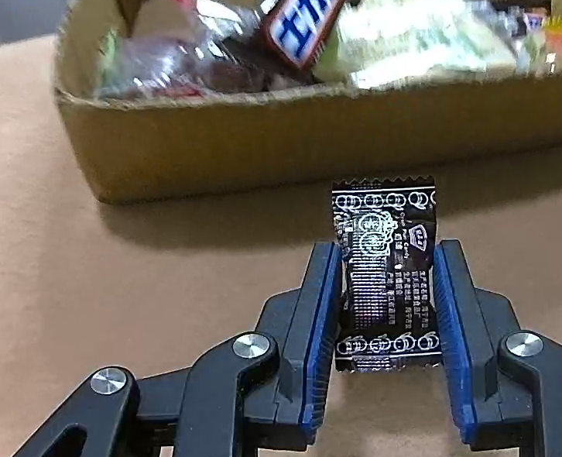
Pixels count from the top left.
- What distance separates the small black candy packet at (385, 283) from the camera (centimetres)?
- 11.5 cm
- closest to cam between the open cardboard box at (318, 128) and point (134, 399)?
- Point (134, 399)
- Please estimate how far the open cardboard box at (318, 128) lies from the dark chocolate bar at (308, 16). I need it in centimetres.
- 4.0 cm
